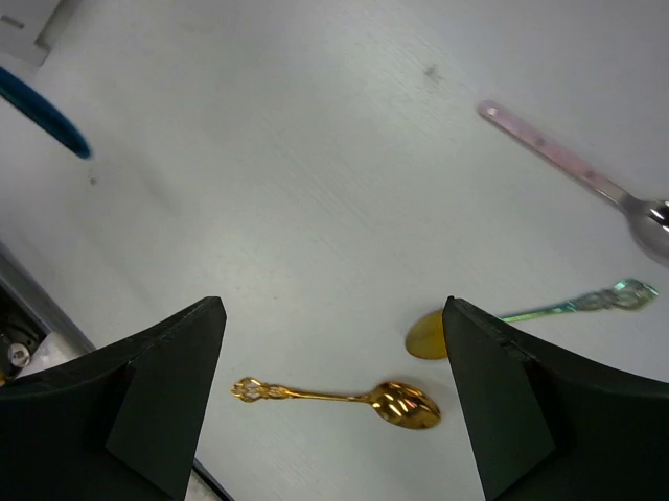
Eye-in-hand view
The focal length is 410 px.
- To have a horizontal scan of the image reach the pink-handled spoon at pixel <646, 216> before the blue serrated knife at pixel <22, 94>, should it begin at the left or right edge?
1) right 2) left
- 1
- From the camera's view, which side of the blue serrated knife at pixel <22, 94> should you push, right or left, to slide it toward the gold spoon at pixel <398, 402>?
1) left 2) right
- 1
- Would it be a mistake to describe the gold spoon at pixel <398, 402> as being to the left of the pink-handled spoon at pixel <646, 216> in this photo?
1) yes 2) no
- 2
